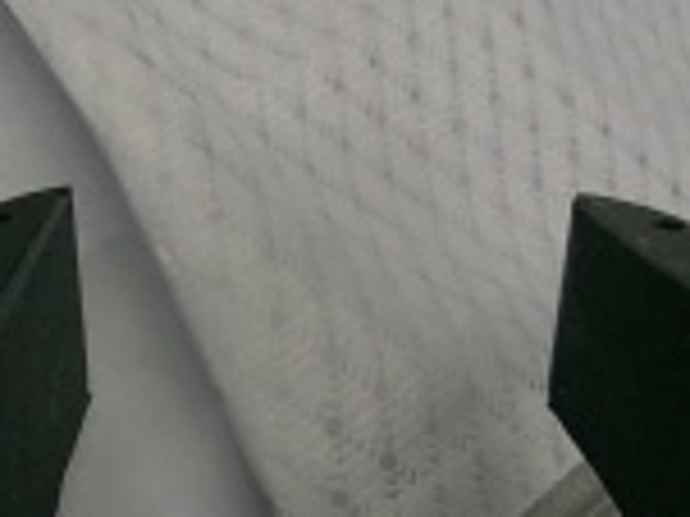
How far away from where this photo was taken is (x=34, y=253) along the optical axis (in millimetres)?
84

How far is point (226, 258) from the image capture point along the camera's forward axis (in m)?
0.124

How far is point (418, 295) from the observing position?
0.443 ft

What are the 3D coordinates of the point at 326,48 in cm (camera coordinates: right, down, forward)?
(-0.3, -2.9, 13.9)

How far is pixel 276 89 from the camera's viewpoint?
0.438 ft

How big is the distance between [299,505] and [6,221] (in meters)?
0.051

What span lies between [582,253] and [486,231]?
37 millimetres

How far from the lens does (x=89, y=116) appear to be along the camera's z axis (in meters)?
0.121

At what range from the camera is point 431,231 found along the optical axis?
13.9cm

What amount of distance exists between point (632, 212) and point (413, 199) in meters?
0.038

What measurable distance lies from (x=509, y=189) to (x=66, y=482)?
76 millimetres

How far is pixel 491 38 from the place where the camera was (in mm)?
152

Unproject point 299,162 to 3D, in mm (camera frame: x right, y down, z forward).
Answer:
(-6, -13, 132)

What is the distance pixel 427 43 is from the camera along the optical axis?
14.7 cm

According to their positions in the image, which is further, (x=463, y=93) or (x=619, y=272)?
(x=463, y=93)

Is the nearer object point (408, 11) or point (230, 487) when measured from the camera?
point (230, 487)

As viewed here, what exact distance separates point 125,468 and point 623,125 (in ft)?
0.313

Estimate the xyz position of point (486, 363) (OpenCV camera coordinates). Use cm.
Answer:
(1.9, 1.4, 13.7)

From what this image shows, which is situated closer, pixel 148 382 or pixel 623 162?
pixel 148 382

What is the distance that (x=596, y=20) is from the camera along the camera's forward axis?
16.4cm

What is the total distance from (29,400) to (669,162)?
116 mm
